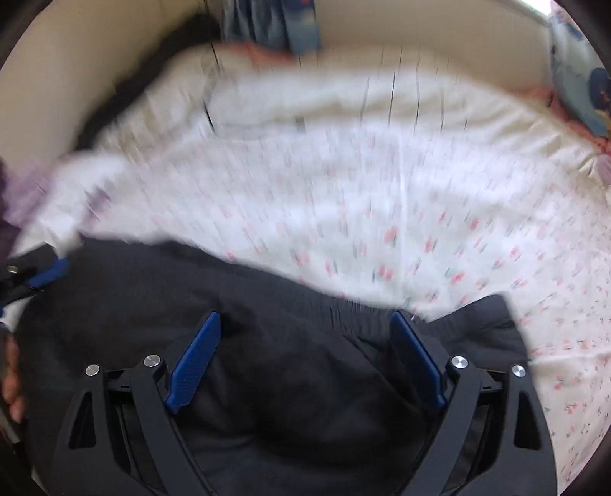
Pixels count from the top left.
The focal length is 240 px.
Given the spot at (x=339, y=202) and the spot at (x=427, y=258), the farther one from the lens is the spot at (x=339, y=202).
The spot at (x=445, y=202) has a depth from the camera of 0.230 metres.
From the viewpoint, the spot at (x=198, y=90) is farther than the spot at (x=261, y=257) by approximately 0.254 metres.
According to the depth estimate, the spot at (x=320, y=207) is 0.256 metres from the camera.
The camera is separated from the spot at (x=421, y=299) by 0.178 metres.
